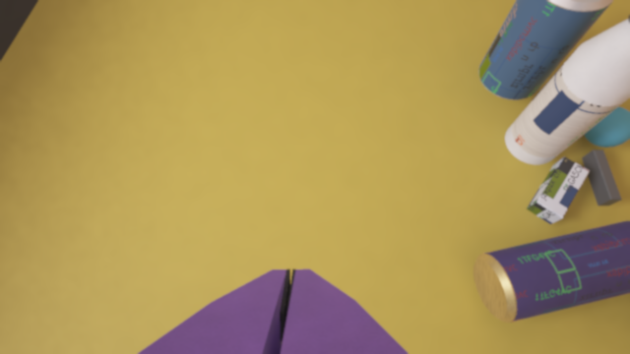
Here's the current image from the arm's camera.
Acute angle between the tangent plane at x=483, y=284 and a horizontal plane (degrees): 90
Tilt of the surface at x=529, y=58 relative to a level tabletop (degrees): 90
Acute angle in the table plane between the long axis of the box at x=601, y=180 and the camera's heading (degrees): 4
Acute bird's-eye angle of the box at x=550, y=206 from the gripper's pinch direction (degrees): 50
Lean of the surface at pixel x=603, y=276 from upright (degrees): 65
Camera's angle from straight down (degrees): 25
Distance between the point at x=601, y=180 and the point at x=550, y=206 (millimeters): 63
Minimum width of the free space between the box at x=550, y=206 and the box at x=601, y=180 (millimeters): 11
